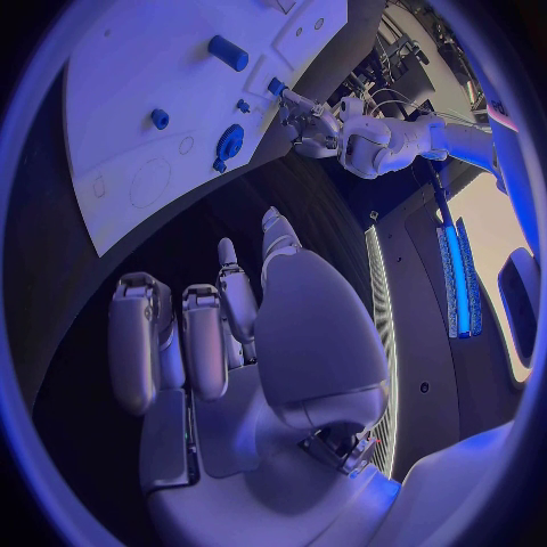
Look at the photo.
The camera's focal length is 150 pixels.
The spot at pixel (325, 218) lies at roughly 154.6 centimetres from the camera.
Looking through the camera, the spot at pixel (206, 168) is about 24.5 centimetres away.
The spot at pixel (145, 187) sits 14.4 centimetres from the camera.
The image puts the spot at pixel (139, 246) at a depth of 21.4 centimetres.
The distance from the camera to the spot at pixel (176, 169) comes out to 17.6 centimetres.
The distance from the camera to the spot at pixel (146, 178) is 13.7 centimetres.
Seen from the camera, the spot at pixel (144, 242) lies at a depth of 22.1 centimetres.
